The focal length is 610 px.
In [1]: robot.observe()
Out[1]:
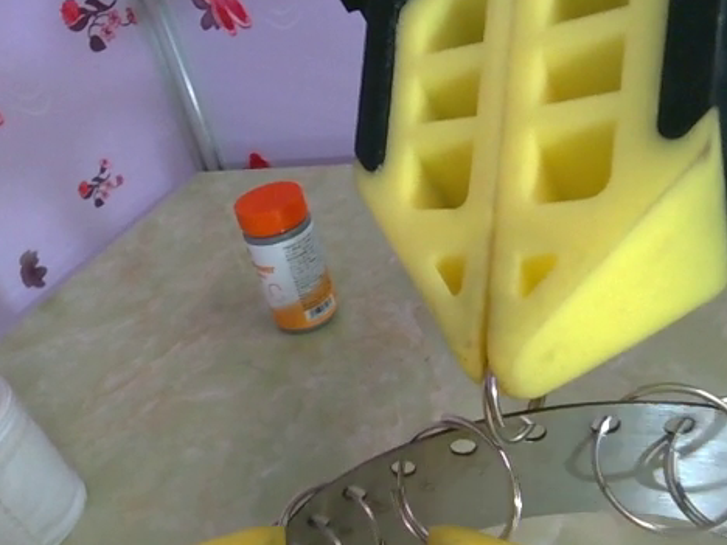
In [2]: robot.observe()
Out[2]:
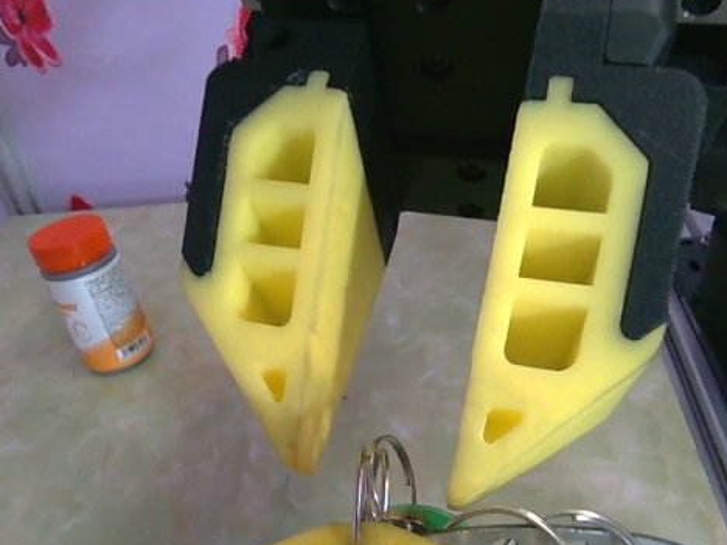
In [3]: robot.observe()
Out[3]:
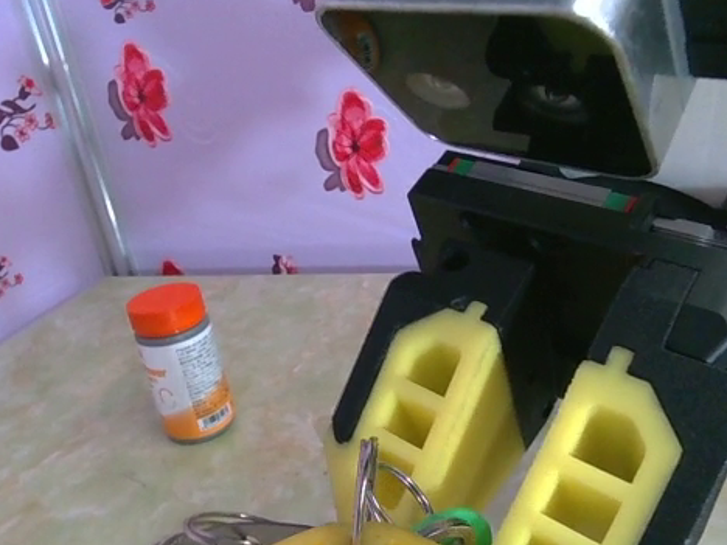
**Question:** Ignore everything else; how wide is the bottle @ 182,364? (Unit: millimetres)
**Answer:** 50 mm

